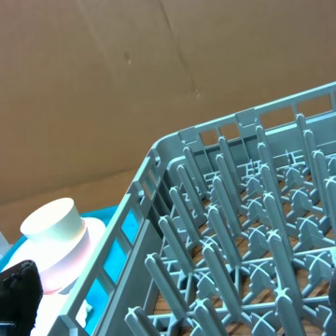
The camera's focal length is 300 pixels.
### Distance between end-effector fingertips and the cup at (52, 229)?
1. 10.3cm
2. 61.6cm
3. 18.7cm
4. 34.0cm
4

